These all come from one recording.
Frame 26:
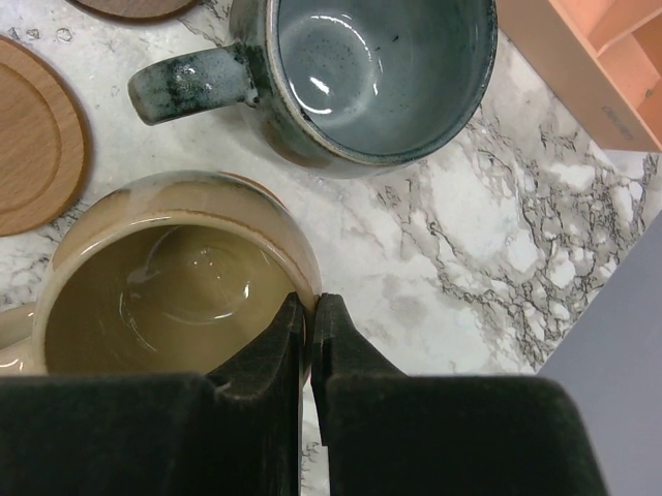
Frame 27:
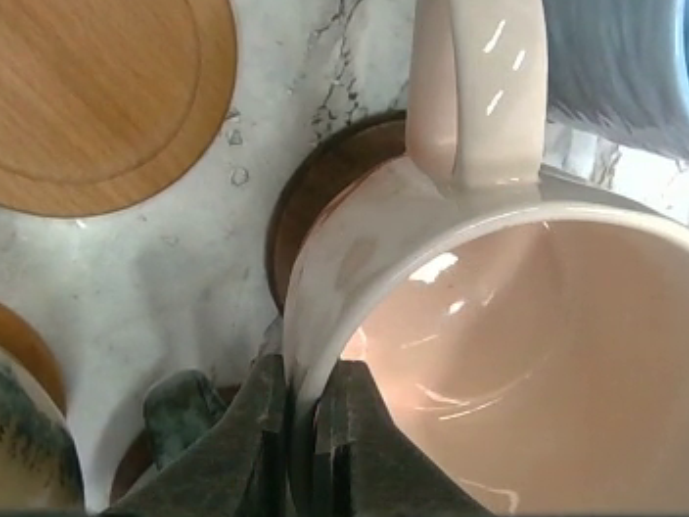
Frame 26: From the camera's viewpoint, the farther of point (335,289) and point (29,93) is point (335,289).
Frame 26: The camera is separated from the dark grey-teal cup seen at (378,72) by twenty-one centimetres.
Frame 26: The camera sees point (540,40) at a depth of twenty-two centimetres.
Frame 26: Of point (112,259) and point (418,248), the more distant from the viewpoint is point (418,248).
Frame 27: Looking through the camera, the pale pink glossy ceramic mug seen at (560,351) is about nineteen centimetres away.
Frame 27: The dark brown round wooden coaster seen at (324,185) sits twenty-three centimetres from the camera.
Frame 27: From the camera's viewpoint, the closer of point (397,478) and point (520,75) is point (397,478).
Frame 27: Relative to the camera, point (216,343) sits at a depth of twenty-five centimetres.
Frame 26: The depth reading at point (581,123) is twenty-six centimetres.
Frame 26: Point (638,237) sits thirty-one centimetres from the camera.
